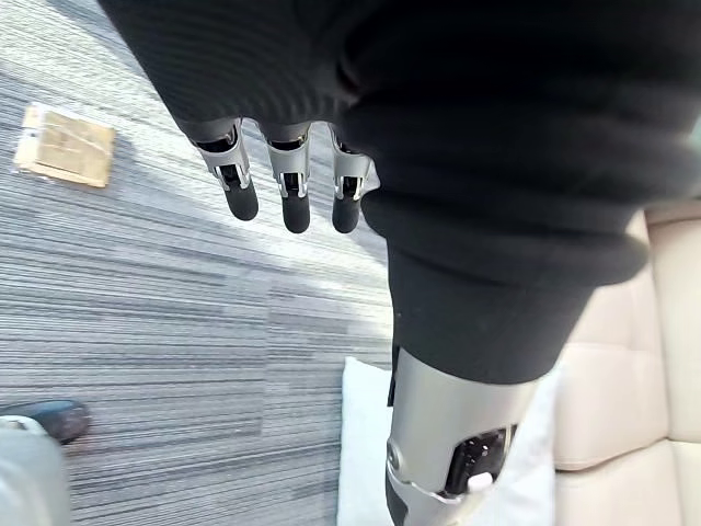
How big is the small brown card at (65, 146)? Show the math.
Actual span ≈ 10.3 cm
Edges: (58, 178), (74, 114)
Apparent span = √((74 − 58)² + (178 − 114)²) = 66 px
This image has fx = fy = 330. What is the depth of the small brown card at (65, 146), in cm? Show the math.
Distance from the camera = focal length × actual span / apparent span = 330 × 10.3 / 66 = 51.5 cm
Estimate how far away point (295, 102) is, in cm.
7.0
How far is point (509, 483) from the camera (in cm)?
47.4
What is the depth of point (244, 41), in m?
0.057
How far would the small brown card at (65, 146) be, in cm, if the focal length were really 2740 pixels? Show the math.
Distance from the camera = focal length × actual span / apparent span = 2740 × 10.3 / 66 = 427.6 cm
